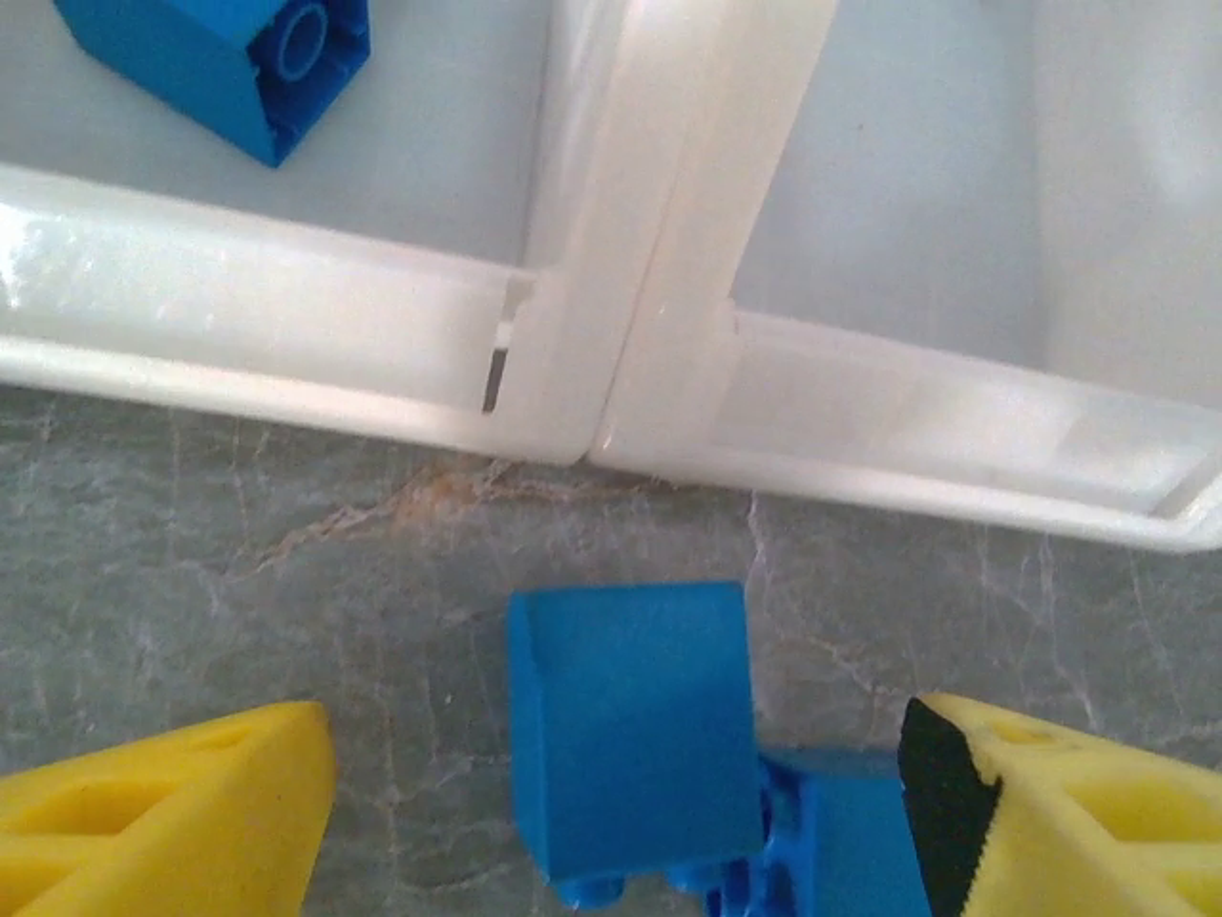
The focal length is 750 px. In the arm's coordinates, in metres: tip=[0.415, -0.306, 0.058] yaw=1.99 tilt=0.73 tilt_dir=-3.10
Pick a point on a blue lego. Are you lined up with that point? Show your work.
Blue lego: at (631, 677)
Spot straight below the gripper: (590, 728)
Offset right in the image ≈ 0.006 m
Offset up in the image ≈ 0.006 m
Image right, in the arm's axes = (cos(yaw), sin(yaw)) = (cos(1.99), sin(1.99)) = (-0.407, 0.913)
Image up, in the arm's axes = (-sin(yaw), cos(yaw)) = (-0.913, -0.407)
Move = offset right × image right + offset up × image up = 0.006 × (-0.407, 0.913) + 0.006 × (-0.913, -0.407) = (-0.008, 0.003) m
New position = tip + move = (0.415, -0.306) + (-0.008, 0.003) = (0.407, -0.303) m
Length of the move = √((-0.008)² + 0.003²) = 0.009 m
Lined up (within 0.02 m)? 0.009 < 0.02, so yes
